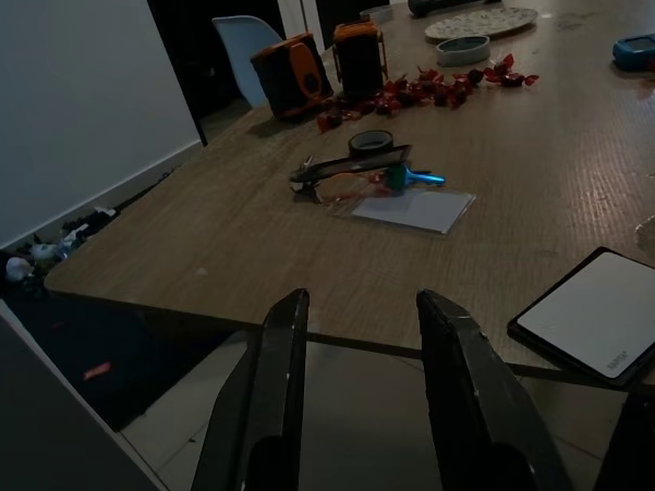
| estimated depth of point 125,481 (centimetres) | 58 |
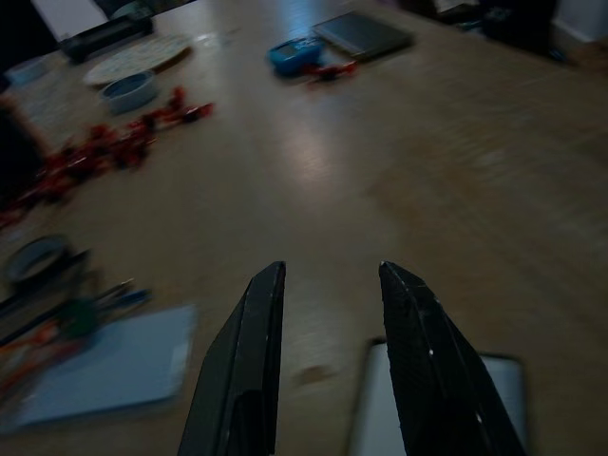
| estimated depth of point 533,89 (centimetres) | 30 |
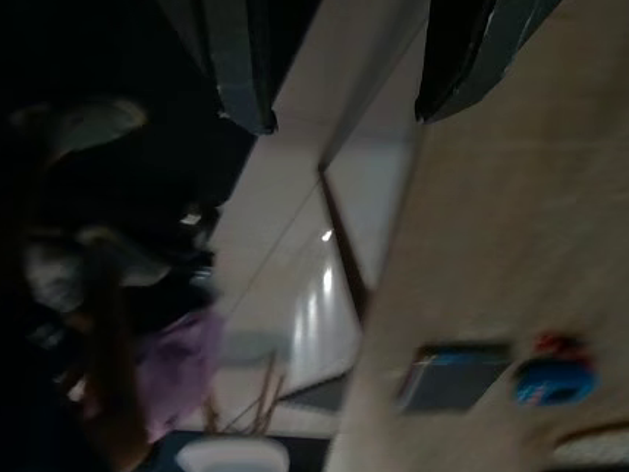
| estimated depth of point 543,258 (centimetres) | 33 |
